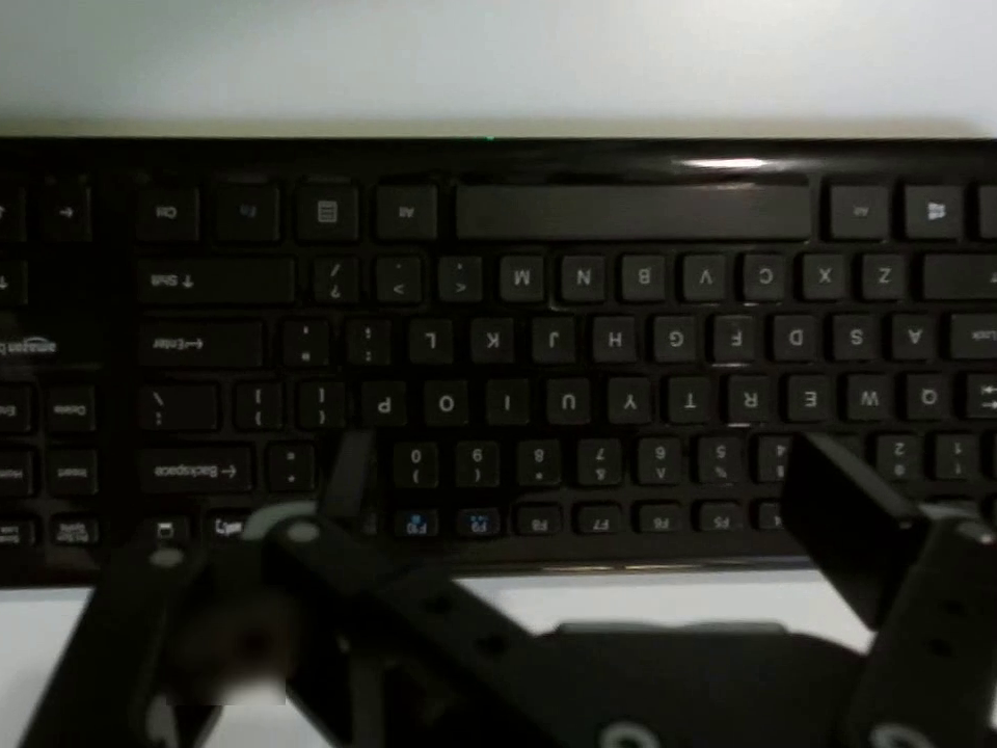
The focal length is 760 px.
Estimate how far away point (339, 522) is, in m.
0.124
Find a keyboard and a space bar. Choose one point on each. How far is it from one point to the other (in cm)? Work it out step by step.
Keyboard: at (91, 325), depth ~ 22.9 cm
Space bar: at (572, 211), depth ~ 23.3 cm
Offset across the image ~ 14.9 cm
Depth offset = 23.3 - 22.9 = 0.4 cm
Total distance = sqrt(offset across the image**2 + depth offset**2) = sqrt(14.9**2 + 0.4**2) = 14.9 cm
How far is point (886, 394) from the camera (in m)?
0.238
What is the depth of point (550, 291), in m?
0.235
